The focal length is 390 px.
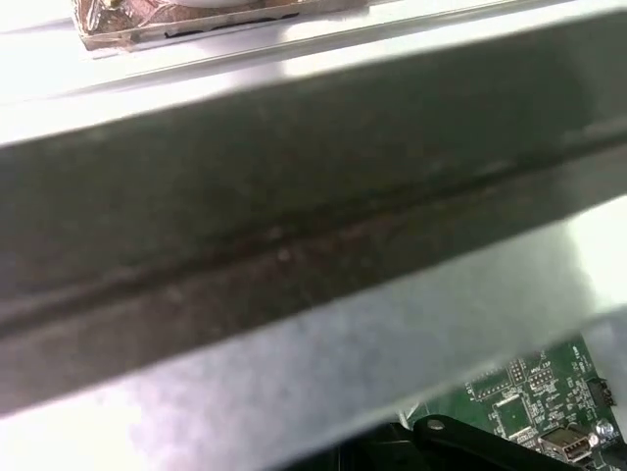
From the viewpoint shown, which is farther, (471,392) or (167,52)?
(167,52)

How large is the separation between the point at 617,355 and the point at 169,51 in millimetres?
289

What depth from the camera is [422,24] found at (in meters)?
0.230

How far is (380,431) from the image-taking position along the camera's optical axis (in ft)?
0.465

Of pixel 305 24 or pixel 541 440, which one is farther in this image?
pixel 305 24

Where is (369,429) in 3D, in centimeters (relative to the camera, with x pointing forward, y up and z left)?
(14.6, -7.1, -2.2)

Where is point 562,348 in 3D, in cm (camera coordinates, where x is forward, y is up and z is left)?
(18.7, -5.3, -12.2)

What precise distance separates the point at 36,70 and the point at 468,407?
263 mm

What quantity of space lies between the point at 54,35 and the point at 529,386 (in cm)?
28.9

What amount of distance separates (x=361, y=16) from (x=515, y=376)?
0.683ft

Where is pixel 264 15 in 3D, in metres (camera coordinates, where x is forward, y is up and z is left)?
(0.209, 0.121, 0.026)

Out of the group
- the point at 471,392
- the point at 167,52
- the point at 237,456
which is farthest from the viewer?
the point at 167,52

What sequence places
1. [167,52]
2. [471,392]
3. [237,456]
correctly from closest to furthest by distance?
1. [237,456]
2. [471,392]
3. [167,52]

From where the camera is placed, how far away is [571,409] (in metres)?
0.183

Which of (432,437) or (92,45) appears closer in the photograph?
(432,437)

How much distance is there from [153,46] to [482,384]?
233mm

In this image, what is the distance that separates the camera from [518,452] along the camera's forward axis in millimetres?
126

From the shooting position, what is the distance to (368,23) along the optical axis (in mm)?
223

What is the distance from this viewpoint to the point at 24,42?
0.192 m

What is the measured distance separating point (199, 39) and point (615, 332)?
275mm

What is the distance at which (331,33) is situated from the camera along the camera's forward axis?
0.220 meters

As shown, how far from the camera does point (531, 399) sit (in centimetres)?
18.0

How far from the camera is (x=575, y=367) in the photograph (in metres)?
0.186
